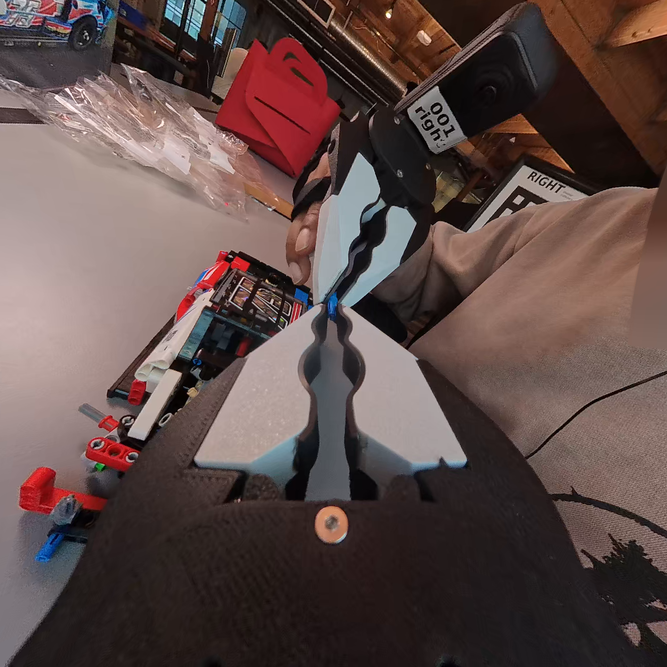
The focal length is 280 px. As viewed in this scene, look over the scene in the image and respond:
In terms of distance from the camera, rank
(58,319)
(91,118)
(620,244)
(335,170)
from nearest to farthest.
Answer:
(335,170), (58,319), (620,244), (91,118)

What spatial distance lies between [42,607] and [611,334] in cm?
38.2

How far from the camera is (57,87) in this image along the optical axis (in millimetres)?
443

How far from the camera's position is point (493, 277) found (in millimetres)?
359

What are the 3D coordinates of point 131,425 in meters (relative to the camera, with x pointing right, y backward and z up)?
(-0.105, -0.145, -0.048)

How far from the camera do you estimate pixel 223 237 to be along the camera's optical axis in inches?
16.86

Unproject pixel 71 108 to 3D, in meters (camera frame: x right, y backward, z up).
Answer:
(-0.377, -0.403, 0.324)

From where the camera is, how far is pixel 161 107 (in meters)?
0.465

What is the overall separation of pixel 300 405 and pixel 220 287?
0.500 feet

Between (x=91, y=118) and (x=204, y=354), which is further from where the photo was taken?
(x=91, y=118)

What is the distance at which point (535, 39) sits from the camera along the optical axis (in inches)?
5.46

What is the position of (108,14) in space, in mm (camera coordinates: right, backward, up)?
(-358, -444, 507)

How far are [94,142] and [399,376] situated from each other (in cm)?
56.0

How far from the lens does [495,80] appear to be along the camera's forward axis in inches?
6.07

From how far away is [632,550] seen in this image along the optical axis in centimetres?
17.4

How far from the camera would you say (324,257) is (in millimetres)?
157

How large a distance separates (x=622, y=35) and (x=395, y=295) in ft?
15.341

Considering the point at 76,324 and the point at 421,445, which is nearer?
the point at 421,445

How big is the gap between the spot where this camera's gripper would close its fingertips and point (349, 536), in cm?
11.5

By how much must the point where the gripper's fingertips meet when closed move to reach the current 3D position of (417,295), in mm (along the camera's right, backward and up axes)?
(136, -303, 47)

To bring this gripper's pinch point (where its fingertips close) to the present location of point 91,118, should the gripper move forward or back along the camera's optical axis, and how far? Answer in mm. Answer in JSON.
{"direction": "forward", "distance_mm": 261}

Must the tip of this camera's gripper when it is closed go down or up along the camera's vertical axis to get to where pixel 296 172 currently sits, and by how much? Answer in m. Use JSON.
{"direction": "up", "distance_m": 0.549}

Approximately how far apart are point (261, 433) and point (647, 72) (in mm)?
5542

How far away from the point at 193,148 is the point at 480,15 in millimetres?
4473

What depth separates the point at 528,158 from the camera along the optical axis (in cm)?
73.4

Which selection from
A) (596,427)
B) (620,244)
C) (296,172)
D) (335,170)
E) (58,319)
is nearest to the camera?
(335,170)

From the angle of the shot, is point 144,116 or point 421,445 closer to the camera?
point 421,445
